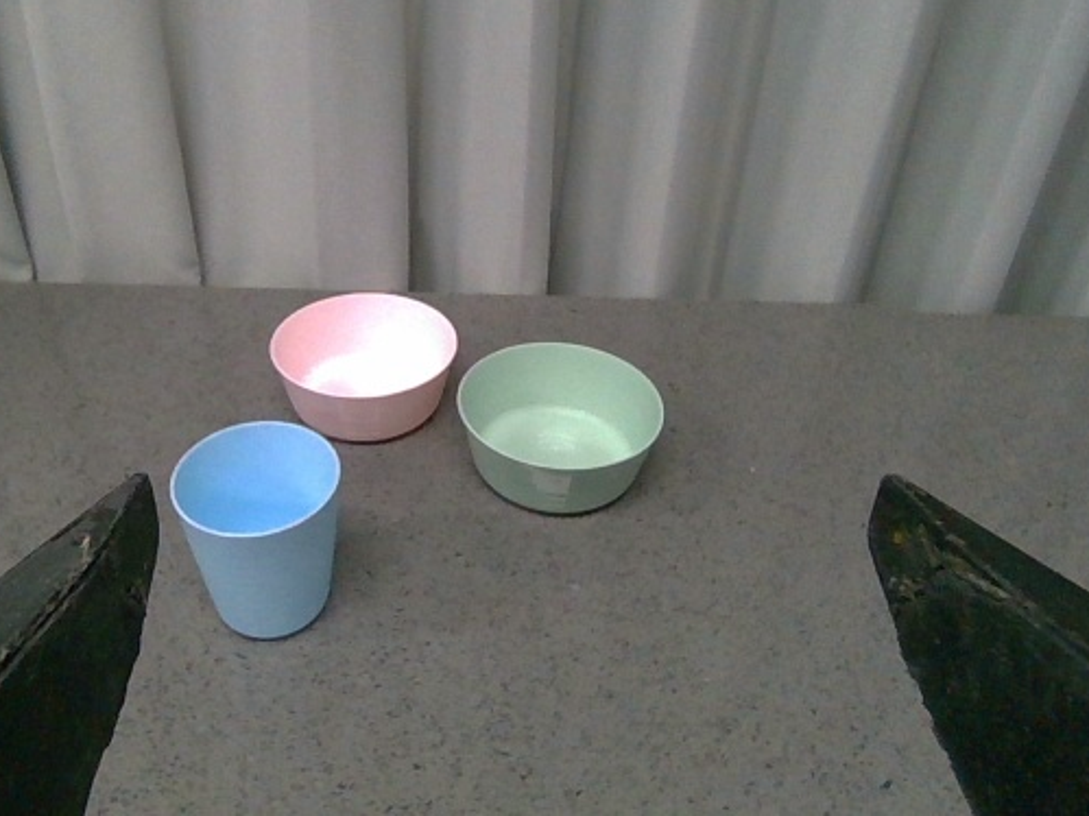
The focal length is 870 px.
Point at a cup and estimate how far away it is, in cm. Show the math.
Position in the image: (256, 487)
Edges: (255, 422), (255, 638)
Span in the image = 638 − 422 = 216 px
Physical span ≈ 10.2 cm
Depth = focal length × physical span / span in the image = 870 × 10.2 / 216 = 41.1 cm
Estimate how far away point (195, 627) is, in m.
0.42
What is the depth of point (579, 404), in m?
0.56
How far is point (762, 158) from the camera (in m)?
0.69
